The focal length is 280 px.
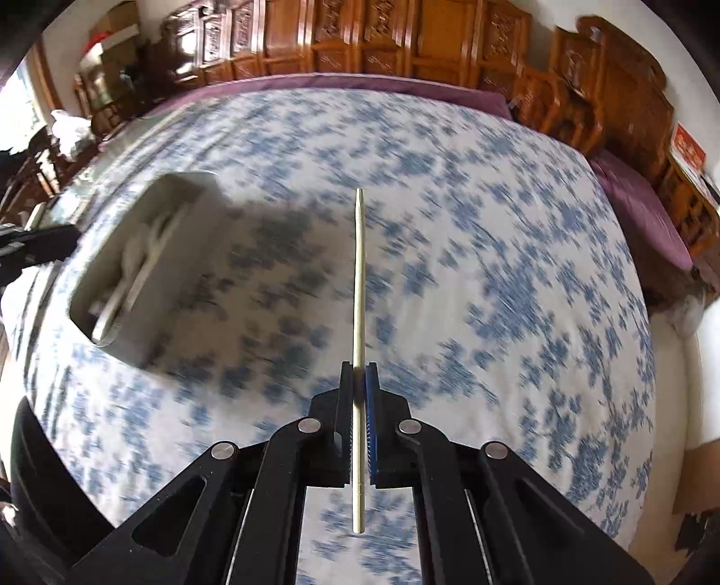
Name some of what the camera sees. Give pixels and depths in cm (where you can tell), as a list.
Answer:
- pale chopstick [358, 279]
- tray [144, 333]: 18.8 cm

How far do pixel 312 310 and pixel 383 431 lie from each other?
0.155 m

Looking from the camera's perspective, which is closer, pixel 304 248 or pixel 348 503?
pixel 348 503

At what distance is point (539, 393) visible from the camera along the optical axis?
7.23 inches

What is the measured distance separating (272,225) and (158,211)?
171 mm

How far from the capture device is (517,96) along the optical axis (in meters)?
0.690

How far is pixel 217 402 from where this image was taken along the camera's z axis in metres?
0.186

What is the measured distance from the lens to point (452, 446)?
0.226ft

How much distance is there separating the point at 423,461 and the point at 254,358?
0.171 m

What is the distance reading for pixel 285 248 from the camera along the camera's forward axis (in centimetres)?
25.5

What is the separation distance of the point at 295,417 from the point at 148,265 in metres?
0.220

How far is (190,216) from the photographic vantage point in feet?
0.694

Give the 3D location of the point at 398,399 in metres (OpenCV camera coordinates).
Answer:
(0.015, 0.035, 0.096)

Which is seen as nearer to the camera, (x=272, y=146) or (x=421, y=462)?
(x=421, y=462)

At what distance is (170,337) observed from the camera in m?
0.211

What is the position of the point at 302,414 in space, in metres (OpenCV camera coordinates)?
(-0.040, 0.079, 0.184)

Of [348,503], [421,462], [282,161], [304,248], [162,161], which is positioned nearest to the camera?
[421,462]

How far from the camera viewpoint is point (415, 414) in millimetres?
183
